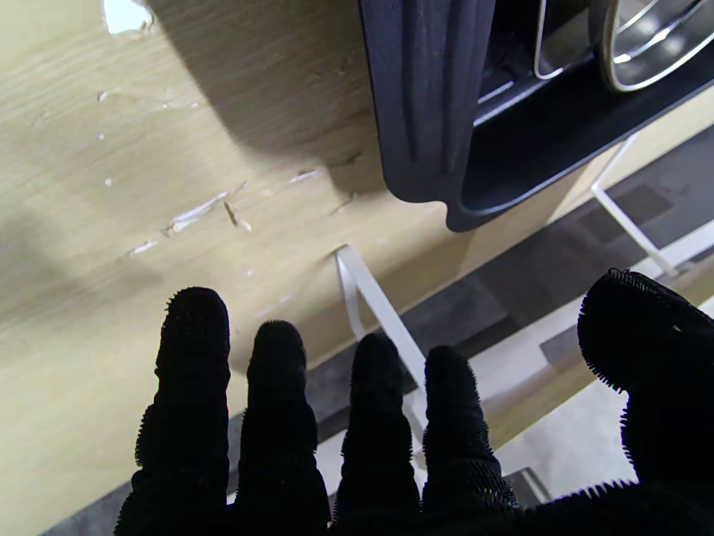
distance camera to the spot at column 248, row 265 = 25.6 centimetres.
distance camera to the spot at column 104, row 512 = 50.2 centimetres.
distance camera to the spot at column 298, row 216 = 24.1 centimetres.
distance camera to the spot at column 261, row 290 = 29.1 centimetres.
